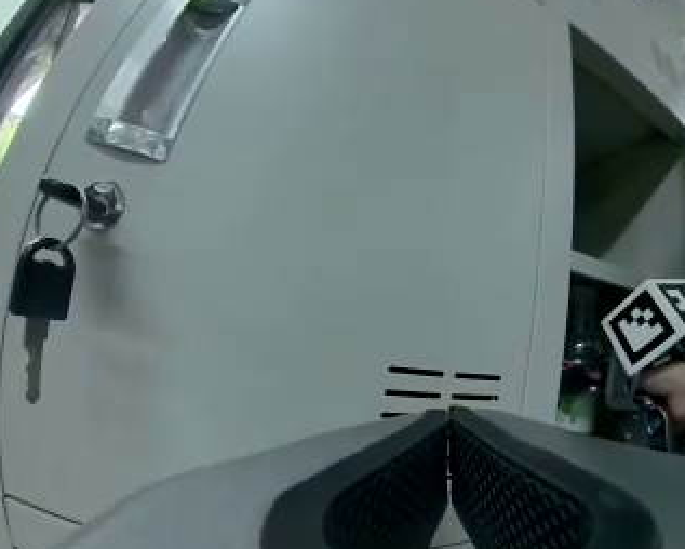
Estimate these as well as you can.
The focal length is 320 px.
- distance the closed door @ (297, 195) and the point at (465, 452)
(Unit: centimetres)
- 12.3 centimetres
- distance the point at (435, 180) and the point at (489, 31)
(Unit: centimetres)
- 13.6 centimetres
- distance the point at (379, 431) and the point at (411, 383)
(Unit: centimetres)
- 6.0 centimetres
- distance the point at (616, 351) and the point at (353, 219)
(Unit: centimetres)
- 26.4 centimetres
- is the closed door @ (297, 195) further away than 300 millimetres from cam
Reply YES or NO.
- NO
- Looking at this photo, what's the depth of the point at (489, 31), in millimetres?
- 181 millimetres
